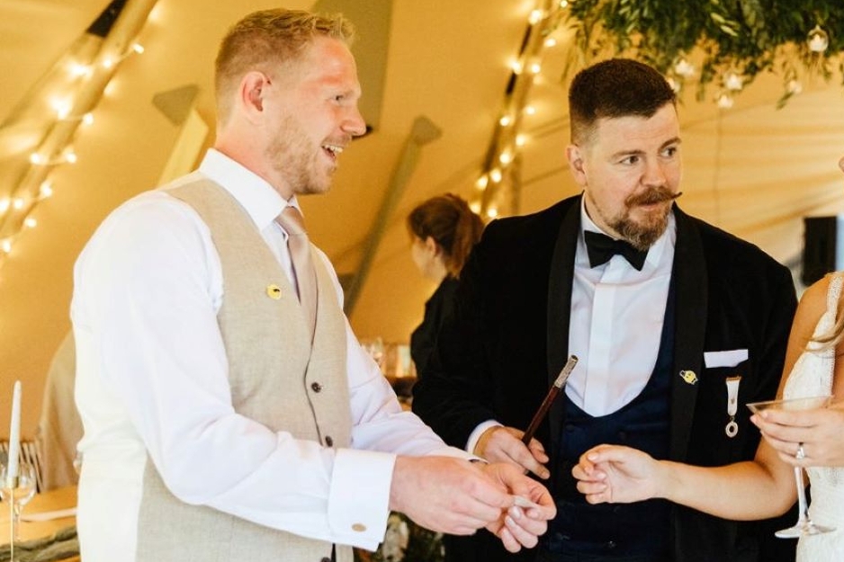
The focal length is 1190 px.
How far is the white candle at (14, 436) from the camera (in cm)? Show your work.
Endpoints: (19, 380), (11, 480)
Actual size ≈ 20.0 cm
Size in pixels = √((19 - 11)² + (480 - 380)²) = 100 px
Distance = focal length × actual size / size in pixels = 1190 × 20.0 / 100 = 238.0 cm
